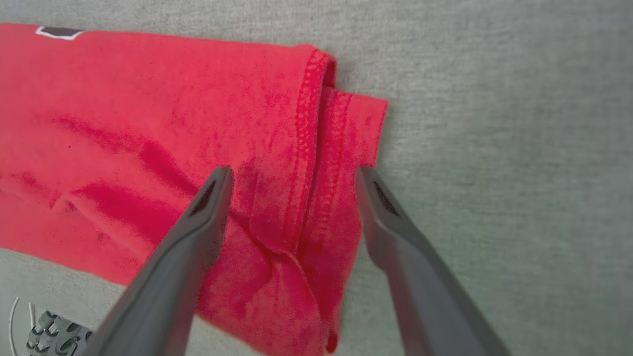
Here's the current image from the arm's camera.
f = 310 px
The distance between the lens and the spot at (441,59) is 106 mm.
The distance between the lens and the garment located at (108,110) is 137 mm.
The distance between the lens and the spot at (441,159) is 110 mm.
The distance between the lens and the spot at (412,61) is 108 mm.
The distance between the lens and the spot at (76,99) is 141 mm.
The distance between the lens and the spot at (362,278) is 126 mm.
